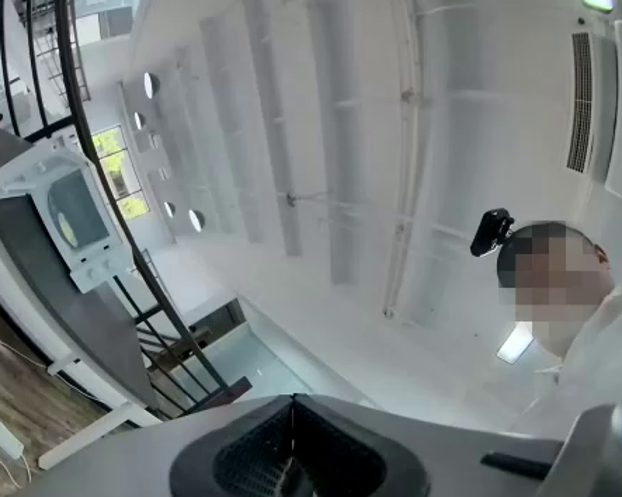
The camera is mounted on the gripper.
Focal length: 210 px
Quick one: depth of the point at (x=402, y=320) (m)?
From where the picture was taken, the point at (x=402, y=320) is about 3.02 m away.
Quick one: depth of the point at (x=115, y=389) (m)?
From where the picture was taken, the point at (x=115, y=389) is about 0.51 m away.
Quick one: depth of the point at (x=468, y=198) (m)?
From where the picture was taken, the point at (x=468, y=198) is about 1.97 m away.
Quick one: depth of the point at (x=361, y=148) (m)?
From where the picture was taken, the point at (x=361, y=148) is about 2.83 m away.
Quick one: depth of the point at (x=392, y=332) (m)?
From where the picture was taken, the point at (x=392, y=332) is about 3.01 m away.
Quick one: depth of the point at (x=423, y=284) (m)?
From where the picture was taken, the point at (x=423, y=284) is about 2.62 m away.
